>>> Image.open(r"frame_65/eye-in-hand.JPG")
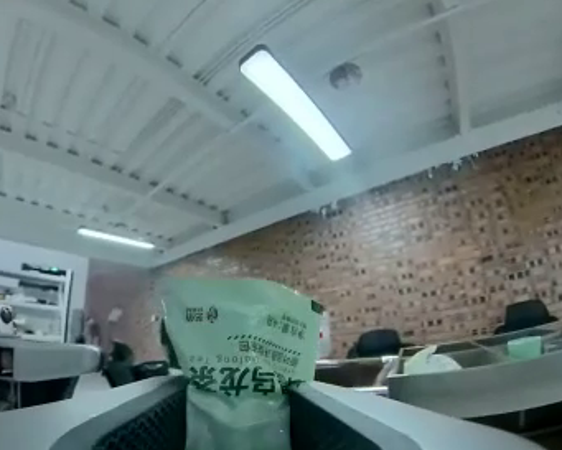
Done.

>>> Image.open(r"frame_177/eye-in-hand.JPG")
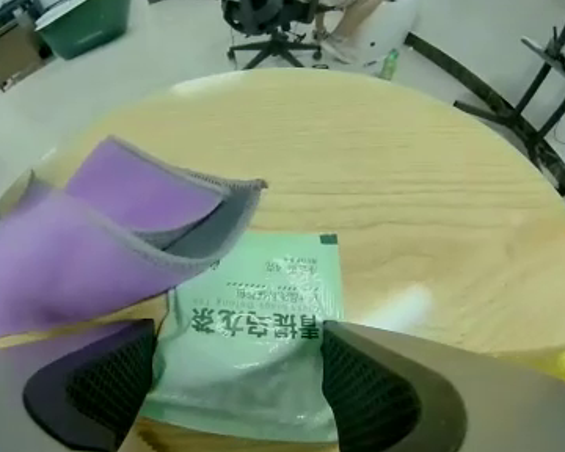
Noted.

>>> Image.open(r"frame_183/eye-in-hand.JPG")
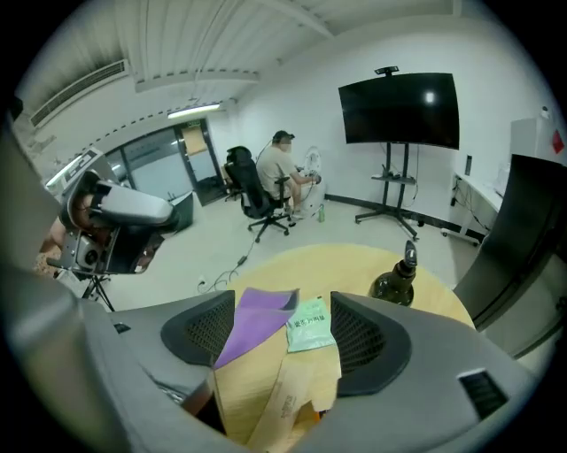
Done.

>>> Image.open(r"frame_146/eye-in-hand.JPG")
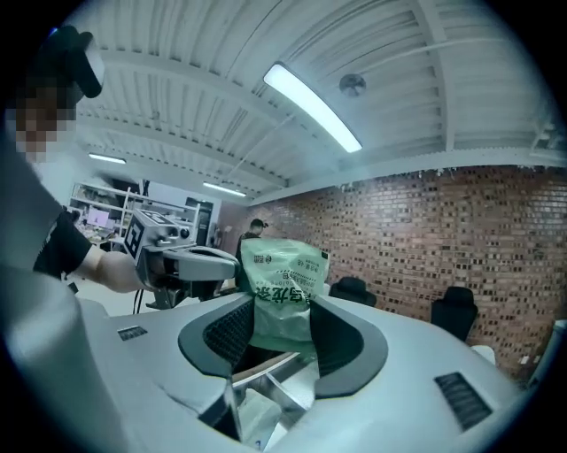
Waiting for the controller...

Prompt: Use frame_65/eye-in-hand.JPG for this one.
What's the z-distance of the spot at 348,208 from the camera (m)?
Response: 4.02m

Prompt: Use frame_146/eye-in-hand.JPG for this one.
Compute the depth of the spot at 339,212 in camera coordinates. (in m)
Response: 2.60m

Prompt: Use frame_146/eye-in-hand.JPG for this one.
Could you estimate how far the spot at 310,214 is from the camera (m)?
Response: 3.27m

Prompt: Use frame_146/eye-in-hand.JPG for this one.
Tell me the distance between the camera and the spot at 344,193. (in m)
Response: 2.59m

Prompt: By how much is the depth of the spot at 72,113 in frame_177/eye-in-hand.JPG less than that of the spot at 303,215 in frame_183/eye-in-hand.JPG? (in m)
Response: 1.37m

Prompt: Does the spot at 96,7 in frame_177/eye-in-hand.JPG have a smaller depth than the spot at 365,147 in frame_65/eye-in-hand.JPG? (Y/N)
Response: Y

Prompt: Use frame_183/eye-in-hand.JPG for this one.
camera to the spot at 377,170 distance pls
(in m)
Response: 2.43m

